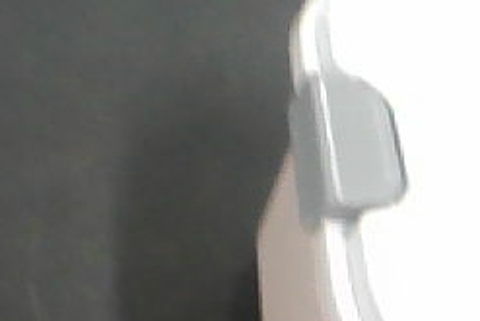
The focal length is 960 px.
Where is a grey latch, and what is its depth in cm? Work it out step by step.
Location: (342, 131)
Endpoints: (294, 154), (396, 135)
Size in pixels = sqrt((396 - 294)^2 + (154 - 135)^2) = 104 px
Physical size: about 3.7 cm
Distance from the camera = focal length * physical size / size in pixels = 960 * 3.7 / 104 = 34.2 cm
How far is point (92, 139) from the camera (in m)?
0.532
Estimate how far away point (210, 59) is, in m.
0.602
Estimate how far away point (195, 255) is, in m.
0.497
